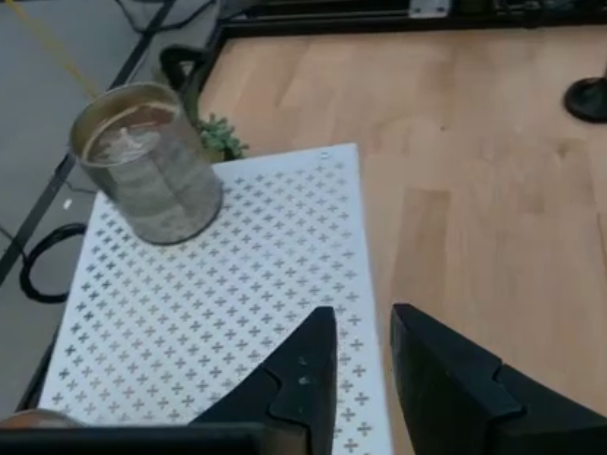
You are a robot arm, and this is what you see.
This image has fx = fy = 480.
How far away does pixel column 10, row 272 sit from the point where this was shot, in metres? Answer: 1.711
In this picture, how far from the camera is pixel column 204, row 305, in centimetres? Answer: 32.1
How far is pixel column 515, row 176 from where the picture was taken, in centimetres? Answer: 50.0
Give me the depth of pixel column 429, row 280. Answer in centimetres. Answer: 45.0
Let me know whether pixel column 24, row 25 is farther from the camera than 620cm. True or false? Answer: false
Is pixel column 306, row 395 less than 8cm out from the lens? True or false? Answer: true
